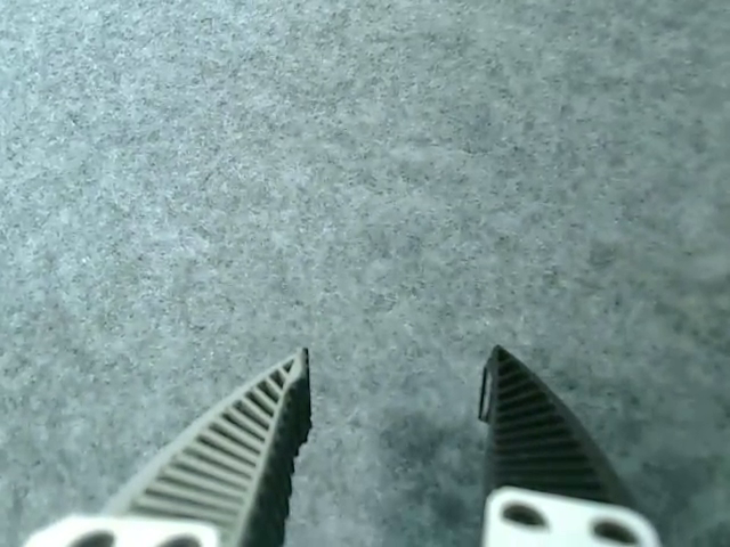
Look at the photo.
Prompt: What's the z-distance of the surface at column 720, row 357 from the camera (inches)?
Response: 5.9 in.

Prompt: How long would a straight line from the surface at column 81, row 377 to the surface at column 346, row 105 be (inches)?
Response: 5.5 in.

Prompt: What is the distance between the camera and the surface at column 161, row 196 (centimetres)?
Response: 20.1 cm.

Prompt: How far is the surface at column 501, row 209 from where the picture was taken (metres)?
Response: 0.178 m.

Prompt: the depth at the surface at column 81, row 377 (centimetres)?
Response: 17.7 cm.

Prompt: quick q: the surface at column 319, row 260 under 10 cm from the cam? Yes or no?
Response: No.

